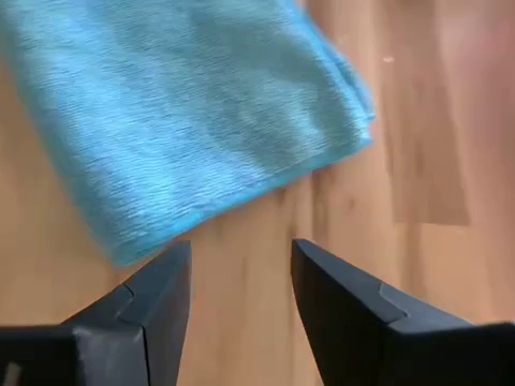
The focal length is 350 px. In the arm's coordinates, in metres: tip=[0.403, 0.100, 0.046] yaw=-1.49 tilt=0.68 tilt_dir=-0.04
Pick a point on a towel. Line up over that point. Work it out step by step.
Towel: at (195, 97)
Where the gripper would land: (221, 270)
Offset right in the picture: about -0.013 m
Offset up in the picture: about 0.086 m
Picture right, in the arm's axes = (cos(yaw), sin(yaw)) = (cos(-1.49), sin(-1.49)) = (0.081, -0.997)
Picture up, in the arm's axes = (-sin(yaw), cos(yaw)) = (0.997, 0.081)
Move = offset right * picture right + offset up * picture up = -0.013 * (0.081, -0.997) + 0.086 * (0.997, 0.081) = (0.085, 0.020) m
Goal = tip + move = (0.403, 0.100) + (0.085, 0.020) = (0.488, 0.120) m
Distance to move = sqrt(0.085^2 + 0.020^2) = 0.087 m
Lined up before the move (within 0.02 m)? 0.087 >= 0.02, so no
